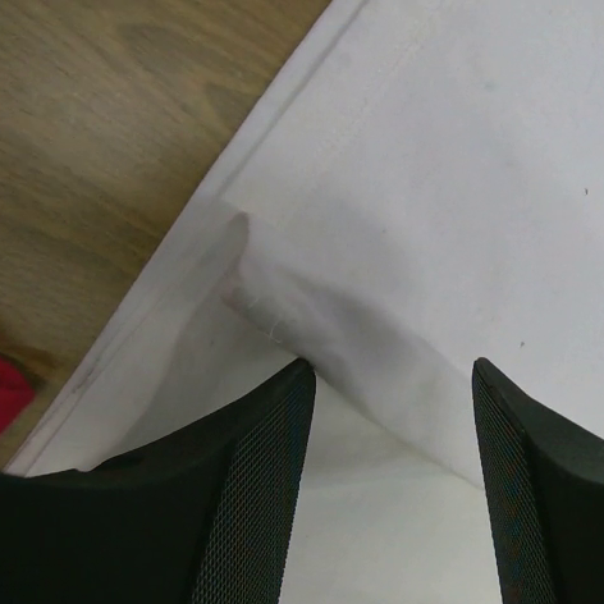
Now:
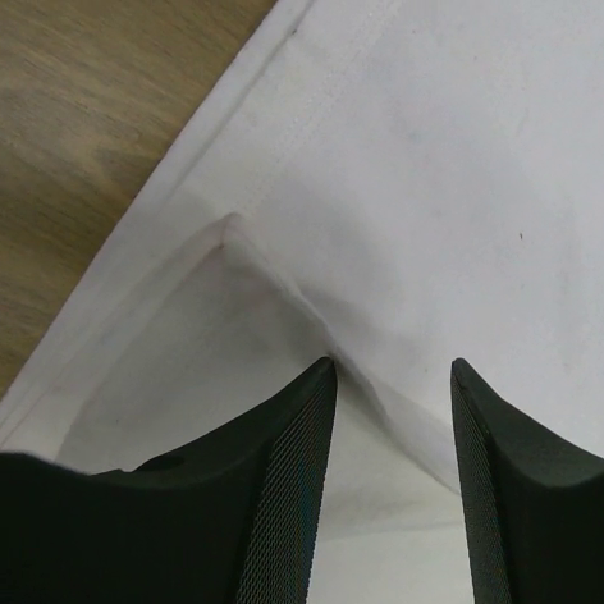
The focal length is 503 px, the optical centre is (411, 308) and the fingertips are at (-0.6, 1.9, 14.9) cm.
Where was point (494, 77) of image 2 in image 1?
[565, 32]
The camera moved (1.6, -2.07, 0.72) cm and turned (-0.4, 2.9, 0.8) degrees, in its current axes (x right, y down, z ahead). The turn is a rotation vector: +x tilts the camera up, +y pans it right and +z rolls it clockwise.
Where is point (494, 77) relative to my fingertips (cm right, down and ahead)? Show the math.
Same point in image 1: (565, 32)
Lens distortion: small
Without the rotation = (565, 32) rotated by (0.4, -2.9, -0.8) degrees = (534, 29)
Parallax in y = 29 − 77 = -48 px
Pixels from centre = 29 − 308 = -279 px
Depth = (focal length × move down − pixels from centre × move ahead) / parallax = (503 × (-2.07) − (-279) × 0.72) / (-48) = (-1041.21 − (-200.88)) / (-48) = -840.33 / (-48) = 17.5 cm
Right of the camera = (x − centre x) × depth / focal length = (494 − 411) × 17.5 / 503 = 2.9 cm
Down from the camera = (y − centre y) × depth / focal length = (77 − 308) × 17.5 / 503 = -8.0 cm
Offset = (right, down, depth) − fingertips = (2.9, -8.0, 17.5) − (-0.6, 1.9, 14.9) = (3.5, -9.9, 2.6) cm
Is that point where the fingertips would close? no
